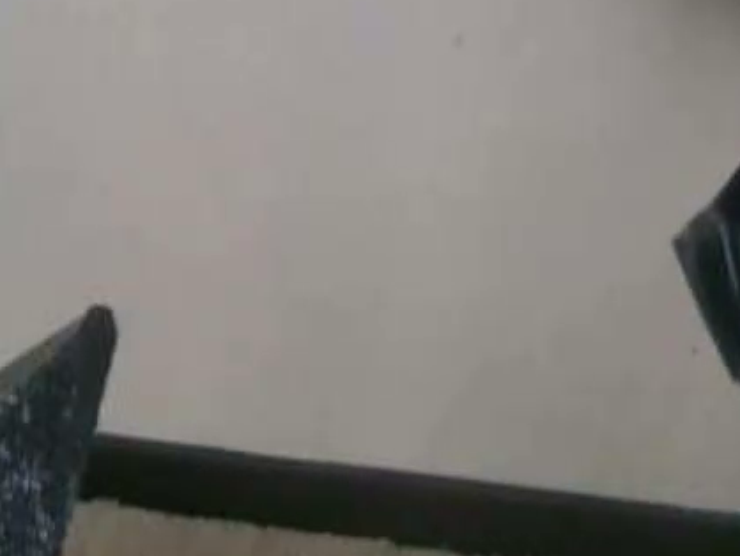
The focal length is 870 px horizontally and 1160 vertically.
What's the depth to point (x=590, y=112)?
Options: 55.0 cm | 31.1 cm | 97.2 cm | 171.7 cm
Answer: 55.0 cm
Which of point (x=124, y=156) and point (x=213, y=434) is at the greater distance from the camera?
Options: point (x=213, y=434) | point (x=124, y=156)
Answer: point (x=213, y=434)
Camera-to-point (x=367, y=351) range?
Options: 12.3 cm | 64.4 cm | 37.1 cm | 21.4 cm
Answer: 64.4 cm
